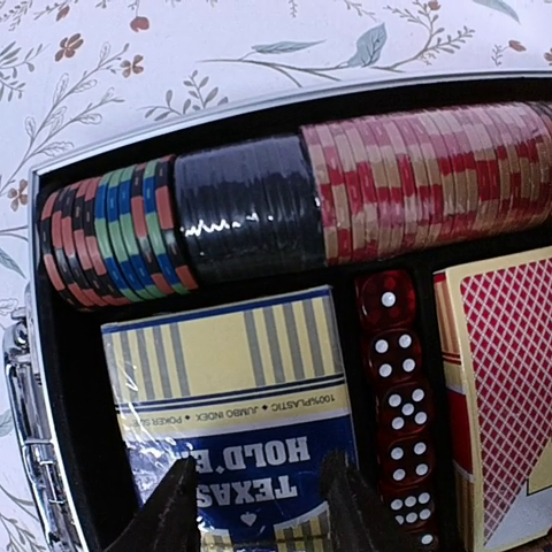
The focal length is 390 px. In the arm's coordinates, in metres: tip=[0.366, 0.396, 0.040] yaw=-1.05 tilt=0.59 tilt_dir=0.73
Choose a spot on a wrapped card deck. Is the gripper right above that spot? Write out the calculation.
Wrapped card deck: pixel (231, 380)
Going straight down, the gripper lands at: (262, 472)
Offset right in the image ≈ -0.008 m
Offset up in the image ≈ 0.025 m
Image right, in the arm's axes = (cos(yaw), sin(yaw)) = (cos(-1.05), sin(-1.05)) = (0.498, -0.867)
Image up, in the arm's axes = (-sin(yaw), cos(yaw)) = (0.867, 0.498)
Move = offset right × image right + offset up × image up = -0.008 × (0.498, -0.867) + 0.025 × (0.867, 0.498) = (0.018, 0.019) m
New position = tip + move = (0.366, 0.396) + (0.018, 0.019) = (0.384, 0.415) m
Length of the move = √(0.018² + 0.019²) = 0.026 m
Lined up (within 0.02 m)? 0.026 ≥ 0.02, so no
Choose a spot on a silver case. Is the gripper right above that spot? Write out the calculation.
Silver case: pixel (27, 380)
Going straight down, the gripper lands at: (262, 472)
Offset right in the image ≈ -0.096 m
Offset up in the image ≈ 0.018 m
Image right, in the arm's axes = (cos(yaw), sin(yaw)) = (cos(-1.05), sin(-1.05)) = (0.498, -0.867)
Image up, in the arm's axes = (-sin(yaw), cos(yaw)) = (0.867, 0.498)
Move = offset right × image right + offset up × image up = -0.096 × (0.498, -0.867) + 0.018 × (0.867, 0.498) = (-0.032, 0.092) m
New position = tip + move = (0.366, 0.396) + (-0.032, 0.092) = (0.334, 0.488) m
Length of the move = √((-0.032)² + 0.092²) = 0.097 m
Lined up (within 0.02 m)? 0.097 ≥ 0.02, so no
